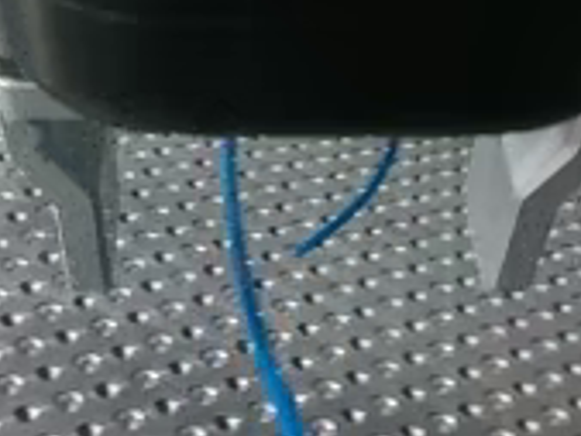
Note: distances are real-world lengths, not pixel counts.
Between pixel 287,190 and pixel 80,386, the distance is 16.4 centimeters.
In this image, the depth of pixel 520,423 is roughly 37.2 centimeters.
The distance from the camera to pixel 80,386 is 33.4 centimeters.
